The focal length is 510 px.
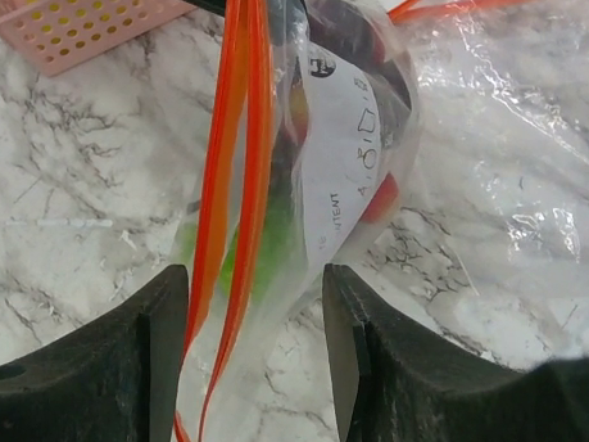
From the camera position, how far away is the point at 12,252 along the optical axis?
0.391 metres

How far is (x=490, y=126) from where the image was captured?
0.401 metres

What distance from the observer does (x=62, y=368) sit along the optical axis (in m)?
0.073

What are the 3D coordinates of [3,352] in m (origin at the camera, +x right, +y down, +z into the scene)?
(-0.216, 0.097, 0.366)

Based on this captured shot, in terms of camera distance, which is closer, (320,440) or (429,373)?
(429,373)

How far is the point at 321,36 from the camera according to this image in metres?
0.235

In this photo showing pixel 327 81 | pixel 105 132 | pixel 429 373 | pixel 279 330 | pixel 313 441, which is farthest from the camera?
pixel 105 132

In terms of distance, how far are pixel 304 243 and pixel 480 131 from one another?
0.252 m

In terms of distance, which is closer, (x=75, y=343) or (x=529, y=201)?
(x=75, y=343)

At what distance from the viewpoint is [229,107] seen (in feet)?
0.568

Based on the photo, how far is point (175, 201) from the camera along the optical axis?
0.397m

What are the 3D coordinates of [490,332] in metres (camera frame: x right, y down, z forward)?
(0.135, 0.076, 0.353)

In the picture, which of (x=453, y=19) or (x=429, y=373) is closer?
(x=429, y=373)

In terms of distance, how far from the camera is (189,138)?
414mm

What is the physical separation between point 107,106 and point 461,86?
299mm

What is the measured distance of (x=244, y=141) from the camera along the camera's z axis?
17.9 cm

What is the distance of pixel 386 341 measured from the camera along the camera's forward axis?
0.289 feet

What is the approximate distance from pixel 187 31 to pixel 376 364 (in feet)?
1.417

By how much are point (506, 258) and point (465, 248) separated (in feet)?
0.096

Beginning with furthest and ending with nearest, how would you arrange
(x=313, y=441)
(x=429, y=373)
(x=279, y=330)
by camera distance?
(x=279, y=330)
(x=313, y=441)
(x=429, y=373)

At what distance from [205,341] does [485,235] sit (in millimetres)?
217

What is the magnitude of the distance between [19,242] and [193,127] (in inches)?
6.52

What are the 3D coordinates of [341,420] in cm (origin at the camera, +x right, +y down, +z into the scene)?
(1.0, 4.4, 11.2)
